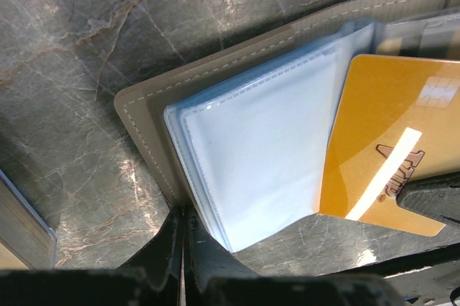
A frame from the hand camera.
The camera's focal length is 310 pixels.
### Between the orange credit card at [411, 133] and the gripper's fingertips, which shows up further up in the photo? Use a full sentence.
In the photo, the orange credit card at [411, 133] appears further up.

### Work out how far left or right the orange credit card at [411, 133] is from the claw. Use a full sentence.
Laterally, the orange credit card at [411, 133] lies away from the gripper tips by 79 millimetres to the right.

